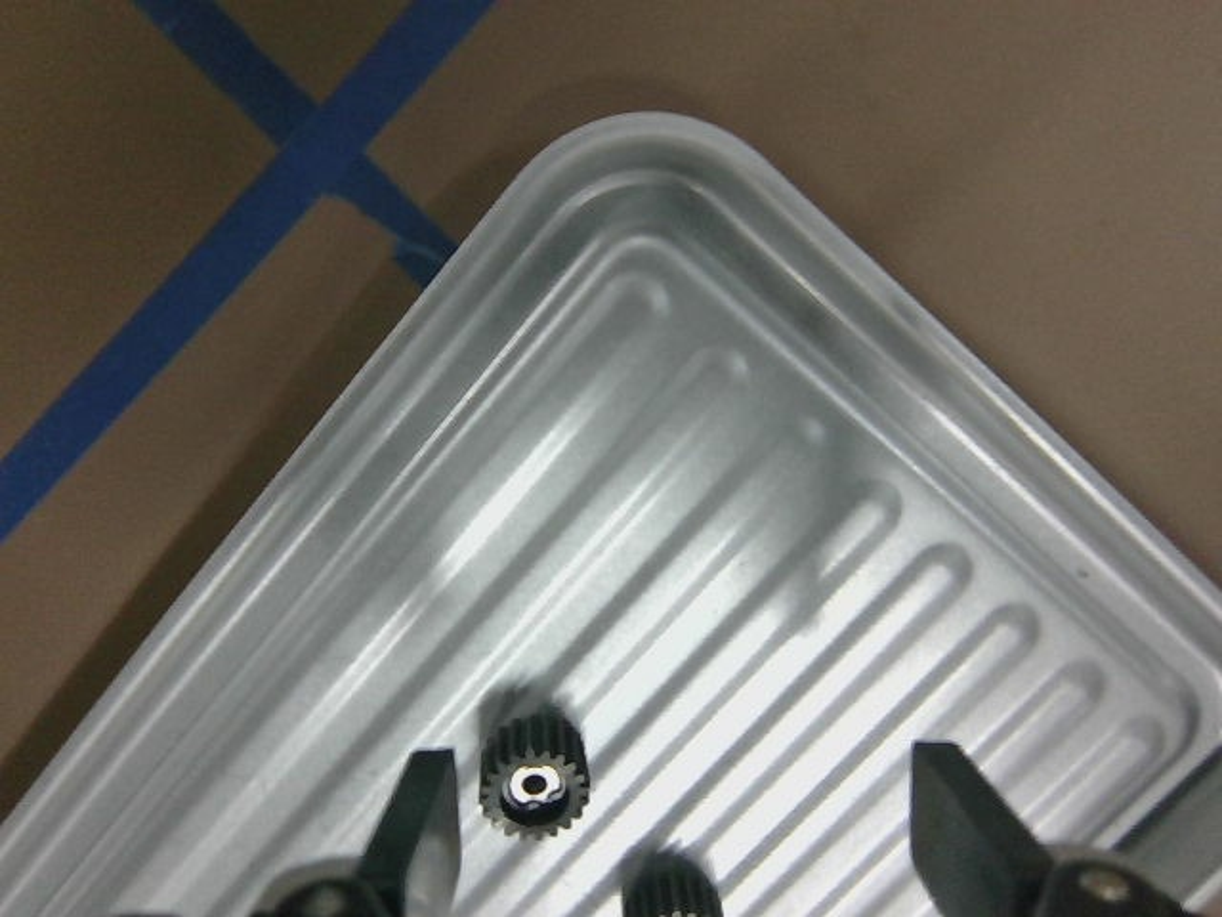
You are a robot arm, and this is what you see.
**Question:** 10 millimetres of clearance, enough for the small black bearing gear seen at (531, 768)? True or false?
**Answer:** false

